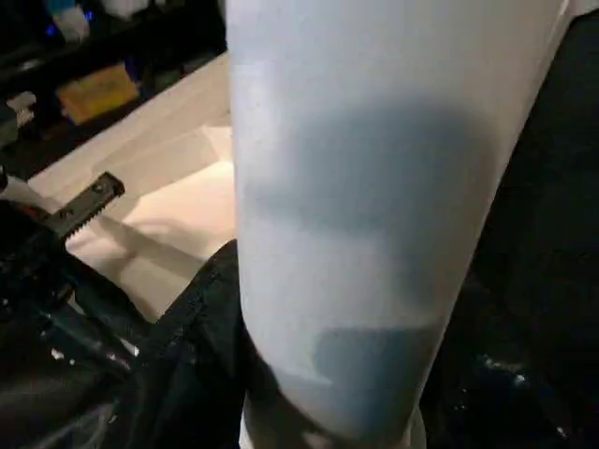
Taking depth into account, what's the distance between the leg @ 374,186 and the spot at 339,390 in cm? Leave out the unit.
4.1
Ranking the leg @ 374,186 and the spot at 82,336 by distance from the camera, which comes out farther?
spot at 82,336
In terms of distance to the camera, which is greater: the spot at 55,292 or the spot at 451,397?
spot at 55,292
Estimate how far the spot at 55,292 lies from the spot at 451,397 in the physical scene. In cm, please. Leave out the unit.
23.2
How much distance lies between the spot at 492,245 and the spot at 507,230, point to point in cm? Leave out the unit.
1.4
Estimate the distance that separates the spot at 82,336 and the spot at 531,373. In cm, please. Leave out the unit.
22.0
